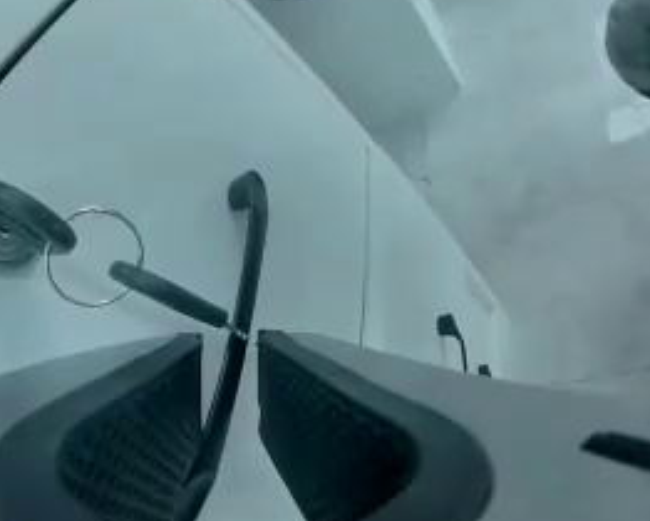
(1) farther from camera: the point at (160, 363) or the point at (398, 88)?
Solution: The point at (398, 88).
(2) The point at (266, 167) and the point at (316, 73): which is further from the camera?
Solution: The point at (316, 73).
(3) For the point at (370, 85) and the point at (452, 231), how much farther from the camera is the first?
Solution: Around 0.114 m.
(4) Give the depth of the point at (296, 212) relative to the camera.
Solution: Around 0.192 m.
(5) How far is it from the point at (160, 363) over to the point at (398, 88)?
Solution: Around 0.875 m.
